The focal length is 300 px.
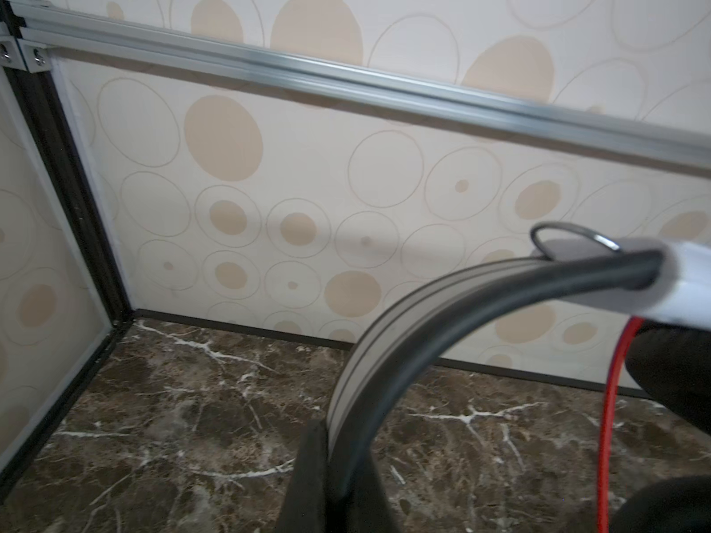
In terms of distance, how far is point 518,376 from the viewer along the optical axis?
2.081 feet

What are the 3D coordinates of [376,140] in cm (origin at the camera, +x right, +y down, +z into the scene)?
(2.5, -15.4, 39.3)

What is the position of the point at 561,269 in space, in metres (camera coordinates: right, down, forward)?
(0.046, 0.001, 0.071)

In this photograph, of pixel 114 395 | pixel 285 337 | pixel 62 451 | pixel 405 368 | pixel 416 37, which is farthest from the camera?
pixel 285 337

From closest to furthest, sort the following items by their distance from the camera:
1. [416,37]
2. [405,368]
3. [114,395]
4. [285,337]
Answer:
[405,368] → [416,37] → [114,395] → [285,337]

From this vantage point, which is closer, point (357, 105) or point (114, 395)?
point (357, 105)

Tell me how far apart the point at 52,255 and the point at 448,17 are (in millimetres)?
589

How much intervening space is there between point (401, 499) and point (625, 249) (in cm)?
45.1

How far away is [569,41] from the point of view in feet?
1.106

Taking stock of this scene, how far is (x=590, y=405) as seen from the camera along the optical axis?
23.95 inches

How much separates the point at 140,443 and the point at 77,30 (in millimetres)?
466

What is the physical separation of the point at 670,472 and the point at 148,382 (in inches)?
34.06

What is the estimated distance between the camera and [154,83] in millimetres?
345

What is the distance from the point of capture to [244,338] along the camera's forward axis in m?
0.539

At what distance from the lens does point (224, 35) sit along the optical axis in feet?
1.051

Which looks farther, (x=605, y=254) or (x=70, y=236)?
(x=70, y=236)

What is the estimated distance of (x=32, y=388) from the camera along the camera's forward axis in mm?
393

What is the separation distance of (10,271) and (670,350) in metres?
0.591

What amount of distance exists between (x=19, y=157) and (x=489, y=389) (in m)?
0.786

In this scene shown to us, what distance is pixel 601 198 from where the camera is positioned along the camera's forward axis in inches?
17.65

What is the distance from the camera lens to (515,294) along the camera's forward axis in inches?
2.70

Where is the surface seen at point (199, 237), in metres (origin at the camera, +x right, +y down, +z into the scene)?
(-0.259, -0.045, 0.472)

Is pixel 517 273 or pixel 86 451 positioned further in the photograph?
pixel 86 451
